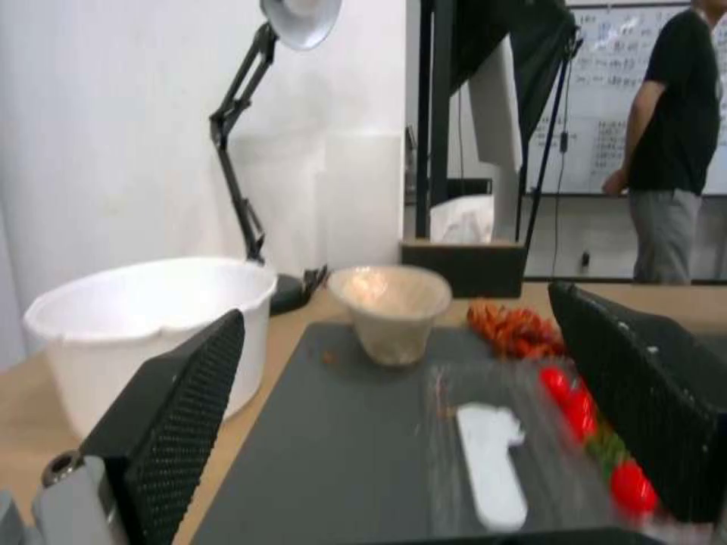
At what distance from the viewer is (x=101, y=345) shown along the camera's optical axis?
0.944 feet

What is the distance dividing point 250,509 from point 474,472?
0.565 feet

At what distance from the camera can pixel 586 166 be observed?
2.542 meters

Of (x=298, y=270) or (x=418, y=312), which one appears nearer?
(x=418, y=312)

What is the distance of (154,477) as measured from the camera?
74mm

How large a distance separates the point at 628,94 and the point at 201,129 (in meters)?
2.735

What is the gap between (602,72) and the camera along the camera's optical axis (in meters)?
2.416

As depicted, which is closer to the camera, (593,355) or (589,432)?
(593,355)

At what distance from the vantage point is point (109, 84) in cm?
79.5

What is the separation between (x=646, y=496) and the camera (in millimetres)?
245

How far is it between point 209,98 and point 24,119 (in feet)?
1.415

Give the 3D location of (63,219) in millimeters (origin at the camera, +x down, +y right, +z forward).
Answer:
(-98, -700, 865)

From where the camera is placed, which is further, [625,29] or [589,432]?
[625,29]

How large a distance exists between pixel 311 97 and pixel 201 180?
28.1 cm

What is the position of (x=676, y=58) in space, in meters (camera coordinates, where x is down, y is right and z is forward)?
(-0.693, 1.336, 1.574)

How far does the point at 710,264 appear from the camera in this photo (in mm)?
2852

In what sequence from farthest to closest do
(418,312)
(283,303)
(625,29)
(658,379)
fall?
(625,29), (283,303), (418,312), (658,379)

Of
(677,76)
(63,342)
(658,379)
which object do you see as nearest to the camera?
(658,379)

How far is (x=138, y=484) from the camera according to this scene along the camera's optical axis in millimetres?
69

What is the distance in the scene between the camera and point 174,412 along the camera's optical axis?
0.267 ft

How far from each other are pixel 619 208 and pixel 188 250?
3.076 m

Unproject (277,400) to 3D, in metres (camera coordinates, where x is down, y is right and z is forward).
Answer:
(0.100, -0.091, 0.399)

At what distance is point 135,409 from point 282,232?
0.760 m
